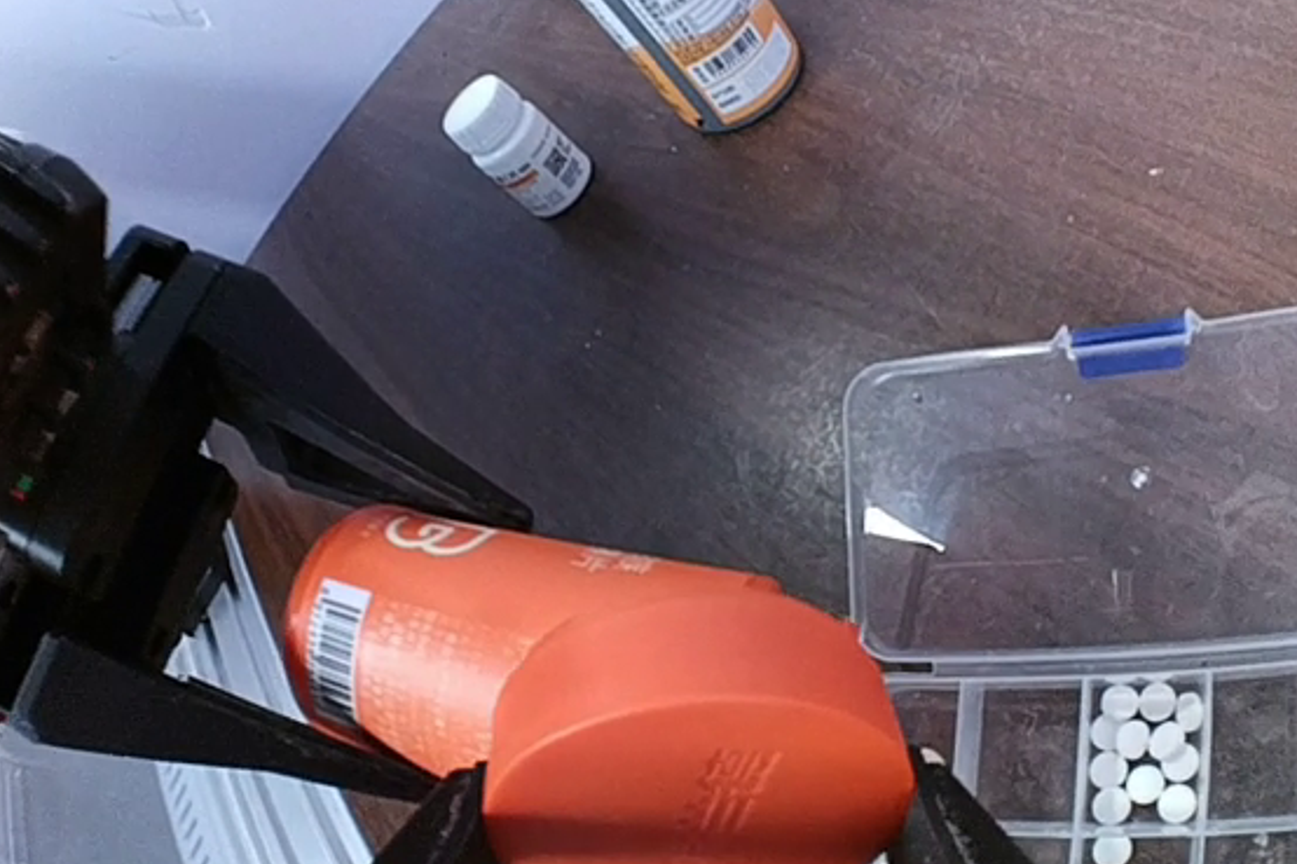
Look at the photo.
Which side of the orange cap @ (698, 764), left or right from the camera's view, can a gripper come in from sideways with no risk of bumping the small white bottle @ (495, 125)? -> right
If a hook dragged the box @ (1176, 499) horizontally until it lined up with the picture's centre, would it move left or right? -> left
After a quarter turn clockwise of the image, which of the orange cap @ (698, 764) or the small white bottle @ (495, 125) lies closer to the left edge? -> the orange cap
After a quarter turn clockwise of the image, which of the orange cap @ (698, 764) or the small white bottle @ (495, 125) lies closer to the right edge? -> the small white bottle
